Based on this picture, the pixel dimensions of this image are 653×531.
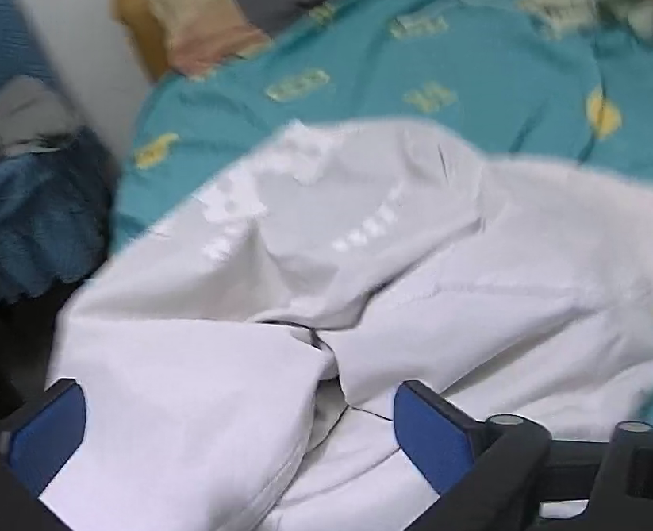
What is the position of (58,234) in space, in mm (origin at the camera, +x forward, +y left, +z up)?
(916, 445, 51)

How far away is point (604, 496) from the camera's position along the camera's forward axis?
7.4cm

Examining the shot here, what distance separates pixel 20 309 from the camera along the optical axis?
1253mm

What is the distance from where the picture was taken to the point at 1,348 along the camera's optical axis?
46.18 inches

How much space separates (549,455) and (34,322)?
4.302 ft

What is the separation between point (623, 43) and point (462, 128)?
276 millimetres

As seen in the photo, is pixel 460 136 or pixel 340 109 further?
pixel 340 109

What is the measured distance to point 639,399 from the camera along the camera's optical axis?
0.224 meters

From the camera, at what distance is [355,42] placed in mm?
733

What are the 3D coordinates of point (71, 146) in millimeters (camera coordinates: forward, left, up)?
(962, 446, 211)

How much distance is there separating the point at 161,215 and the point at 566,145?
0.372 m

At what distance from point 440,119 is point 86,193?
72.8cm

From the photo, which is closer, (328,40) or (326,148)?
(326,148)

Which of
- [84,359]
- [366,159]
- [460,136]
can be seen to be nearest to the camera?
[84,359]

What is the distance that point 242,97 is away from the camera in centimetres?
70.4

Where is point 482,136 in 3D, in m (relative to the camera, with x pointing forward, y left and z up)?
(0.479, -0.133, 0.107)

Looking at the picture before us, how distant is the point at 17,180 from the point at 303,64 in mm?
481

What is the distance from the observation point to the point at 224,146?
622 millimetres

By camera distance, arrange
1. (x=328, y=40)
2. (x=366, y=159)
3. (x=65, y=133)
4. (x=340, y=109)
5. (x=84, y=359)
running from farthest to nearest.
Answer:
(x=65, y=133) → (x=328, y=40) → (x=340, y=109) → (x=366, y=159) → (x=84, y=359)

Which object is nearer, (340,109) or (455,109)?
(455,109)

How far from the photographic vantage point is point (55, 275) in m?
0.951

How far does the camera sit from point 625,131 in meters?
0.428

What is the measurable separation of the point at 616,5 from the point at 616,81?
14.6cm
